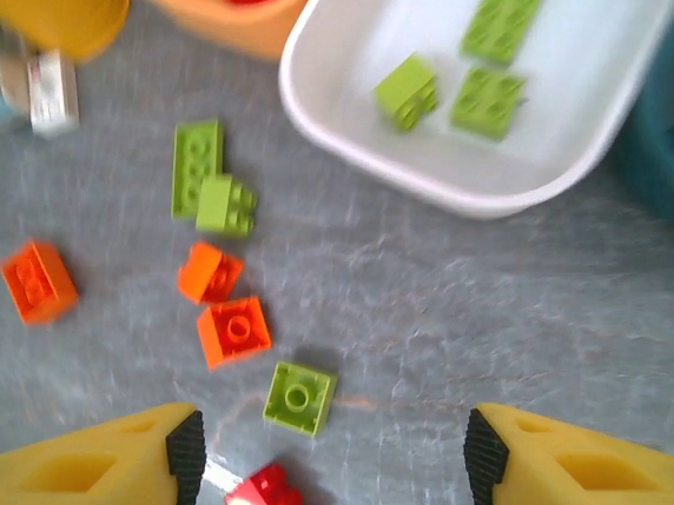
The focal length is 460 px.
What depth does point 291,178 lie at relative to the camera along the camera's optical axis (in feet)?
0.984

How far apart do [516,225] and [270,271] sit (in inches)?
5.89

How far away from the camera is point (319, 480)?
0.261 metres

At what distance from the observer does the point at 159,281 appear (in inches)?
12.15

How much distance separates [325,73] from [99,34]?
0.199 m

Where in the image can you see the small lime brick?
[299,397]

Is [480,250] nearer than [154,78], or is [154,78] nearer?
[480,250]

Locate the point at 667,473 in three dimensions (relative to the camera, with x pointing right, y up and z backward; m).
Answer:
(0.046, -0.031, -0.064)

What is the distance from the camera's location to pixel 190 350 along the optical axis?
0.966 ft

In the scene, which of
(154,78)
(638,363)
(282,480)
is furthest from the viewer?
(154,78)

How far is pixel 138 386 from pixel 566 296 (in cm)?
26.6

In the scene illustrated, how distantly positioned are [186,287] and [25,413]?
0.532 ft

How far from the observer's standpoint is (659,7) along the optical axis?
207 mm

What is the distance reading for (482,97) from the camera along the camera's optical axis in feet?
0.843

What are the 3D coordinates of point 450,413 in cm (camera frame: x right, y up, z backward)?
(6.2, -8.8, -25.2)

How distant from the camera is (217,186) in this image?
0.905ft

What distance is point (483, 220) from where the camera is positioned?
267 millimetres

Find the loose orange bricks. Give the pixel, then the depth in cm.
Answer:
(233, 330), 27.0 cm

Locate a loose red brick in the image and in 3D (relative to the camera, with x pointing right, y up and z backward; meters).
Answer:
(271,503), at (-0.034, -0.130, -0.238)

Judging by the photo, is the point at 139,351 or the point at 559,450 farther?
the point at 139,351
